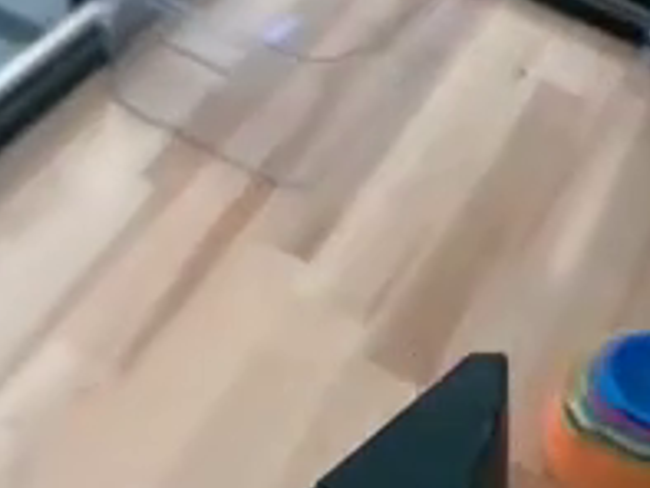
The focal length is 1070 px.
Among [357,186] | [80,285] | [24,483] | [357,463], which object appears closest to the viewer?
[357,463]

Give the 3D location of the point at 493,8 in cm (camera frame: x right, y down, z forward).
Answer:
(13.0, -18.1, 80.9)

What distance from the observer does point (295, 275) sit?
611mm

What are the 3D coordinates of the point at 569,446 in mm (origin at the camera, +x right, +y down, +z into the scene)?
(119, 99, 511)

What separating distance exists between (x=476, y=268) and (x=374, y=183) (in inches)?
3.41

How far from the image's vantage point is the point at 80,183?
63.7 cm

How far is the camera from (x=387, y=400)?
0.562 meters

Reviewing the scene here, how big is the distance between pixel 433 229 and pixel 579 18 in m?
0.273

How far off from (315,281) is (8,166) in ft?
0.603

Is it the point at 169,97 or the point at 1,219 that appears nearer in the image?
the point at 1,219

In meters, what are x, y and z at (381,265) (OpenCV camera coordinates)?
(0.034, 0.012, 0.624)

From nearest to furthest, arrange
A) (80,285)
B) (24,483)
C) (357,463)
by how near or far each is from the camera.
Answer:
(357,463) < (24,483) < (80,285)

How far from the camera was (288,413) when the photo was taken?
1.810 ft

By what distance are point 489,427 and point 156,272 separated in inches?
20.67

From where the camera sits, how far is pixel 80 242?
61.0cm

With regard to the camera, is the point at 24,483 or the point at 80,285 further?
the point at 80,285

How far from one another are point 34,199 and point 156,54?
14.2 centimetres

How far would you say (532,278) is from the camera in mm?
631

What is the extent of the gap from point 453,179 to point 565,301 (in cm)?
11.2

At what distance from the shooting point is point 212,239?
62.2 centimetres

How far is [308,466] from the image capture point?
53.3cm

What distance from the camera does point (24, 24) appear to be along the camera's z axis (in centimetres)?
201.8

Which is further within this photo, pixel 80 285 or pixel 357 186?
pixel 357 186
